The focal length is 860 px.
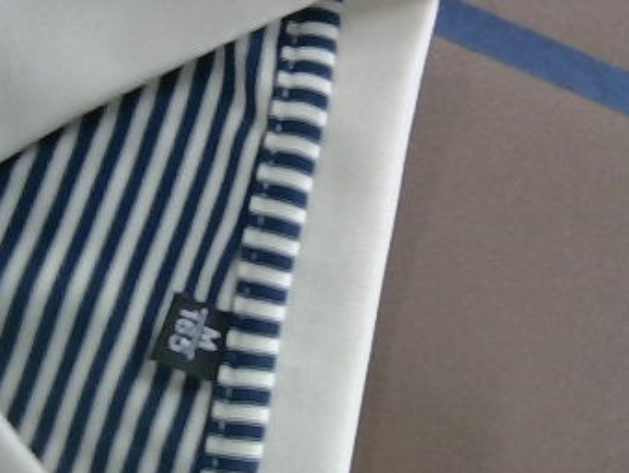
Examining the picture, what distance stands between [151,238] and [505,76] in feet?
0.293

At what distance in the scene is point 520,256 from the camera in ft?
0.641

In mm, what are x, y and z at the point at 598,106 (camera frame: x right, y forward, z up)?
(65, 206, 30)

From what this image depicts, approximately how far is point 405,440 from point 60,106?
98 millimetres

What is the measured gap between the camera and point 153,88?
0.174m

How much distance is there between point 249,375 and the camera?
0.168 meters

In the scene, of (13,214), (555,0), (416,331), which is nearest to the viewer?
(13,214)

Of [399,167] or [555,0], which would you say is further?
[555,0]

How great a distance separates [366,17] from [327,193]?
0.038 meters

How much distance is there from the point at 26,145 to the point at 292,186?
0.053m

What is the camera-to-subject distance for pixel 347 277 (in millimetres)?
176

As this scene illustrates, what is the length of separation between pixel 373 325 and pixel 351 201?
0.026 metres

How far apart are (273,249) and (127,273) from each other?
0.030m

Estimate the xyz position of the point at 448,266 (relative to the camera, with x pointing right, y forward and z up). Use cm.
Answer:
(2.9, 19.0, -0.7)

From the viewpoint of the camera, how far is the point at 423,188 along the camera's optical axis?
19.1 cm

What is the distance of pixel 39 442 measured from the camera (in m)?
0.158

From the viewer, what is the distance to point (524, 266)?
0.641 ft

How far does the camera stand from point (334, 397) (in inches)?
6.77

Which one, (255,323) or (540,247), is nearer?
(255,323)

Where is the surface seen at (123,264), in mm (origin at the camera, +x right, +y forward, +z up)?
(-37, 166, -5)

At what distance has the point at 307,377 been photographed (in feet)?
0.561

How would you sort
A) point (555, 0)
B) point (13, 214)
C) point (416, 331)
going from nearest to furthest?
point (13, 214) < point (416, 331) < point (555, 0)

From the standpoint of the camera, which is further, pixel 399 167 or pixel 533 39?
pixel 533 39
